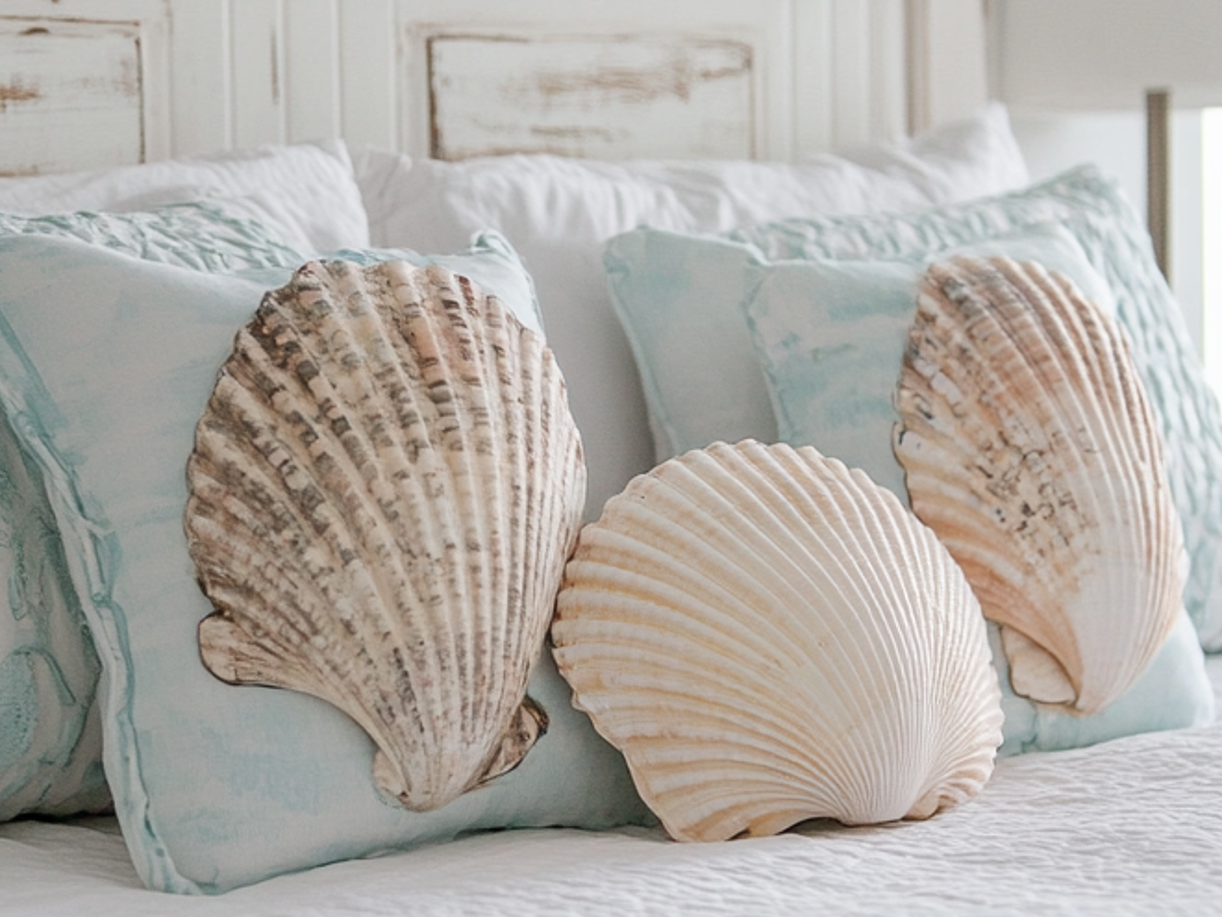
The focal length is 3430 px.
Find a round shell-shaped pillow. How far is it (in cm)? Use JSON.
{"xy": [774, 645], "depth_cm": 204.4}
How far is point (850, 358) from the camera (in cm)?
235.4
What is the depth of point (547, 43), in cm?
301.6
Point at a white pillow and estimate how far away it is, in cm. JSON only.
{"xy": [669, 202], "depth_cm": 279.2}
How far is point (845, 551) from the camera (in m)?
2.09
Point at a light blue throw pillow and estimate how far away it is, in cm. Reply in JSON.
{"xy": [149, 602], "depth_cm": 202.6}
